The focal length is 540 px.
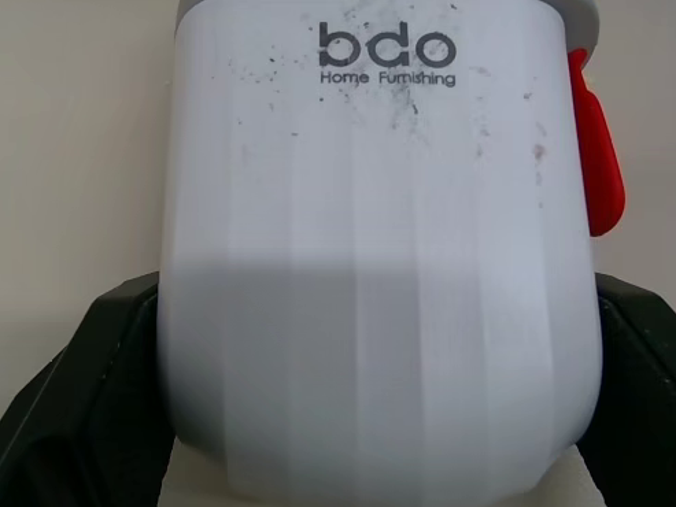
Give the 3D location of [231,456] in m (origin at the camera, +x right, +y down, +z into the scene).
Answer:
(-0.013, 0.026, 0.067)

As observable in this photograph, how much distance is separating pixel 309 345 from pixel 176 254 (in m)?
0.02

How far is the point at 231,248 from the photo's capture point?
6.7 centimetres

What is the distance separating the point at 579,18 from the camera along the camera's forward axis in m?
0.09

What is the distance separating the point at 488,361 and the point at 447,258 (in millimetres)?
13

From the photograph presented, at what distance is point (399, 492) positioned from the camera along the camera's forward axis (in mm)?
64

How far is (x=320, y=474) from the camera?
6.5 centimetres

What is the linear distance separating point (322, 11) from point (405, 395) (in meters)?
0.05

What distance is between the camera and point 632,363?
7.0 centimetres

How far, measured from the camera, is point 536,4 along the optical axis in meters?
0.08

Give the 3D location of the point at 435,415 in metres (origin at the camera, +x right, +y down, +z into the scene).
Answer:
(0.011, 0.019, 0.063)

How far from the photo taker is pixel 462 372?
64 millimetres

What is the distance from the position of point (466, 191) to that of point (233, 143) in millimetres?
32

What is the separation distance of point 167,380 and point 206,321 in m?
0.01

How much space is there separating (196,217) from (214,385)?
2.2 cm

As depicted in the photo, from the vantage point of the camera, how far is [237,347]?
0.07m

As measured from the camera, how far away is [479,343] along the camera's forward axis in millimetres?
65

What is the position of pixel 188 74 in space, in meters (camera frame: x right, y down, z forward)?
(-0.022, -0.026, 0.077)
